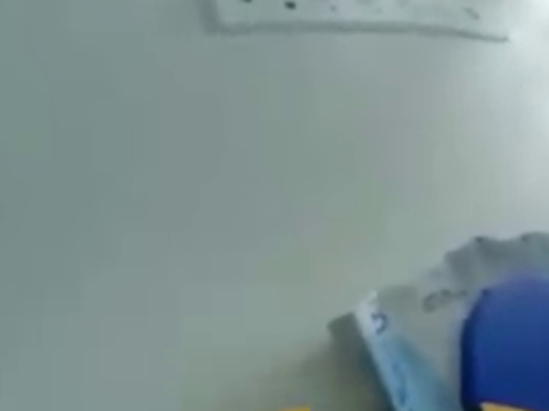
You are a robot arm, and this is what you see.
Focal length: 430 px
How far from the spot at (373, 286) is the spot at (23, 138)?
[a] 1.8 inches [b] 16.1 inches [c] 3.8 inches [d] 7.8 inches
[d] 7.8 inches
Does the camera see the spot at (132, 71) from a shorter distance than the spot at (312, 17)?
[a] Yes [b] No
[a] Yes
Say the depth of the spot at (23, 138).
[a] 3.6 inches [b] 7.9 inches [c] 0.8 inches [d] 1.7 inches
[b] 7.9 inches
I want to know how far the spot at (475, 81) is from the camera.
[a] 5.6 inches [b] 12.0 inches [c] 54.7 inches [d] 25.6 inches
[b] 12.0 inches
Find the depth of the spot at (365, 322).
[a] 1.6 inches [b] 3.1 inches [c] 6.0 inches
[c] 6.0 inches
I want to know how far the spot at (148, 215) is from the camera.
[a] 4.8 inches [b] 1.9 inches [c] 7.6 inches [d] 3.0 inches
[c] 7.6 inches
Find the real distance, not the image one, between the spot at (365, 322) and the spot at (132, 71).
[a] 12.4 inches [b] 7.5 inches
[b] 7.5 inches
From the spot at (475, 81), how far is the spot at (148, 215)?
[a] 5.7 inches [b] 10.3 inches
[b] 10.3 inches
